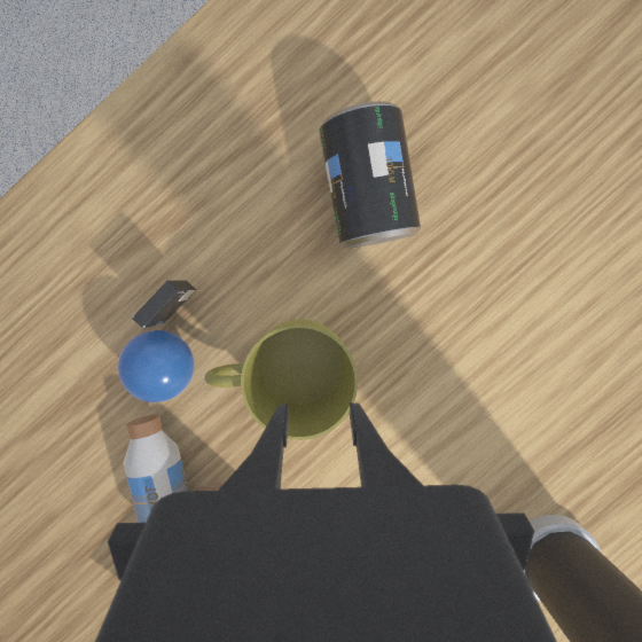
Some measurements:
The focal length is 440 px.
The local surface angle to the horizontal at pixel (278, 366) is 0°.
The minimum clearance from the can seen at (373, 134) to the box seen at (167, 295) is 15 centimetres.
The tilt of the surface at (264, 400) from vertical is 2°.
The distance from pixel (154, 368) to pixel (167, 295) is 6 centimetres.
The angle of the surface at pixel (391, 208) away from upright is 78°.
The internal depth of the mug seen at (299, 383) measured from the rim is 9 centimetres.
